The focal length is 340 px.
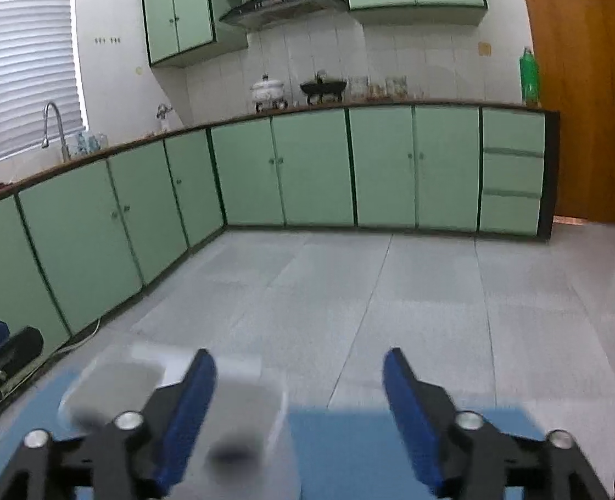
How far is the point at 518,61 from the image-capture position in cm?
166.7

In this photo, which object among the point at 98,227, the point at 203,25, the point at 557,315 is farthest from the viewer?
the point at 203,25

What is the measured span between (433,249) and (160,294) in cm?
147.9

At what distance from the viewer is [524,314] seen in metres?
1.13

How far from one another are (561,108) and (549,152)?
0.67 m

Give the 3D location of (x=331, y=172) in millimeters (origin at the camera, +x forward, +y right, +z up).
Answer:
(1961, 142, 461)

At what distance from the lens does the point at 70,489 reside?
2.26 inches

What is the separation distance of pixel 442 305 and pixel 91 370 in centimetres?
129.5

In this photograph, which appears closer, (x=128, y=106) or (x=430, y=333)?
(x=430, y=333)

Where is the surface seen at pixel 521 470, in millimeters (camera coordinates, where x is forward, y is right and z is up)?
(61, 57, -56)

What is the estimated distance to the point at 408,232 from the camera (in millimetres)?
2000

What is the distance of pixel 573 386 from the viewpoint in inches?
29.82

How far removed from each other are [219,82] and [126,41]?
874mm

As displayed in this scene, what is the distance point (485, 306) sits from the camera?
1.23 metres

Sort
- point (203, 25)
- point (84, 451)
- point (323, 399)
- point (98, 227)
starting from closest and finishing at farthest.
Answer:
1. point (84, 451)
2. point (323, 399)
3. point (98, 227)
4. point (203, 25)

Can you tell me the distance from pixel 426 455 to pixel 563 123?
8.409 feet

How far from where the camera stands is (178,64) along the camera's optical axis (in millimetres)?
2319

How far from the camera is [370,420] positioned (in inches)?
11.04

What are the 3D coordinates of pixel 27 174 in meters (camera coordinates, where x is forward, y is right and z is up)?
(1.370, -1.558, 0.459)

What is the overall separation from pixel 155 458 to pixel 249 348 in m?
1.17

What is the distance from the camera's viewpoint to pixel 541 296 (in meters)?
1.21

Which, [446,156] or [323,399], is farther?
[446,156]

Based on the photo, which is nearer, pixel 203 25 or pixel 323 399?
pixel 323 399
